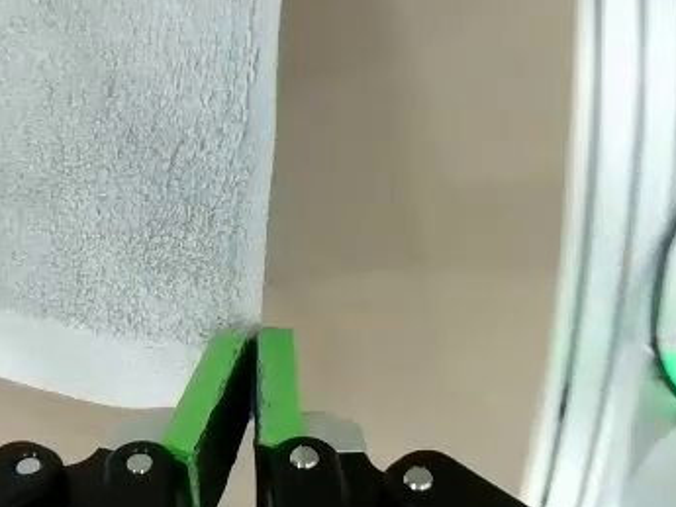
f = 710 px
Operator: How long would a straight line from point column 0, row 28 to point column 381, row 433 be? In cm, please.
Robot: 19.2 centimetres
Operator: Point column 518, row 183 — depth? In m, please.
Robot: 0.234 metres from the camera.
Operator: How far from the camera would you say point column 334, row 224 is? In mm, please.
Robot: Maybe 230 millimetres.
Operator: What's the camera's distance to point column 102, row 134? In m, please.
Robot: 0.190 metres or so.
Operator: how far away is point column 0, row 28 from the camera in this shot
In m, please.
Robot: Point column 0, row 28 sits about 0.180 metres away.
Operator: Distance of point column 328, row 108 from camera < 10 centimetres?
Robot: no
